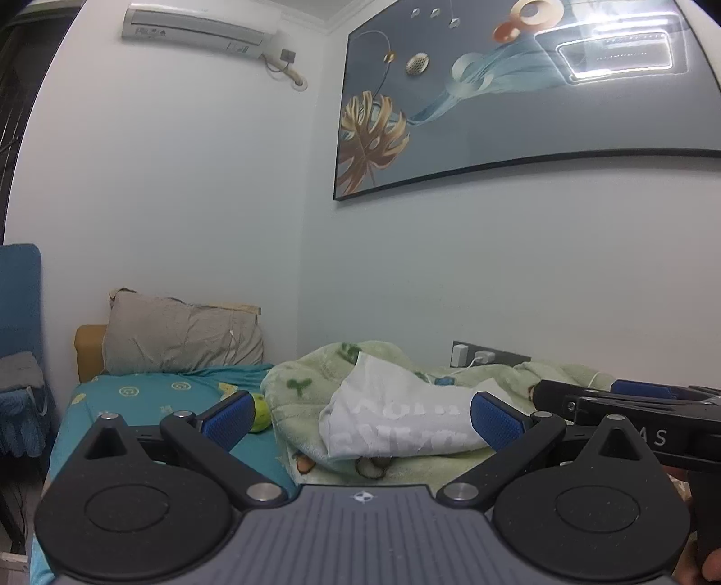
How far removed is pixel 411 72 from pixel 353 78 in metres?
0.419

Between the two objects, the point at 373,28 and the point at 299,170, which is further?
the point at 299,170

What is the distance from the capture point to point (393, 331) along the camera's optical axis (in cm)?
120.3

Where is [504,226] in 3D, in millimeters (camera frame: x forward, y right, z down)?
(846, 387, -242)

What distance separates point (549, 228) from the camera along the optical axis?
0.739 metres

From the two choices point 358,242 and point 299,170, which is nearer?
point 358,242

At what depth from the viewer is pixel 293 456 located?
1.833 ft

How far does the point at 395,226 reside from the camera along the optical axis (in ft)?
3.854

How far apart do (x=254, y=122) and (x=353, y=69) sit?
561mm

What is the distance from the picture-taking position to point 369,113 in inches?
48.45

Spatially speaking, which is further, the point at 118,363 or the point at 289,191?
the point at 289,191

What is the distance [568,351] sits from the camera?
710mm

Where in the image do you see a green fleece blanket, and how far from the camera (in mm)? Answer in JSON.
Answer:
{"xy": [311, 383], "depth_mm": 574}

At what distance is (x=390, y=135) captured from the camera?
3.768 ft

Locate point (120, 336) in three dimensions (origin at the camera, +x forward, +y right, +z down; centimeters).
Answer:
(104.9, -93.3, 8.8)

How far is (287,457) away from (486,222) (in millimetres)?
788

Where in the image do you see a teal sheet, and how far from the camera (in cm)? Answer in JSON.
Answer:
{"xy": [149, 396], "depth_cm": 92.0}

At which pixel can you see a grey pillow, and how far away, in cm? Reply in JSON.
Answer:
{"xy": [180, 338], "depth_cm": 117.4}

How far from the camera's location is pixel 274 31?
3.943 ft

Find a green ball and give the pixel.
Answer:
(262, 412)

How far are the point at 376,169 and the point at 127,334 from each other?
1162 millimetres
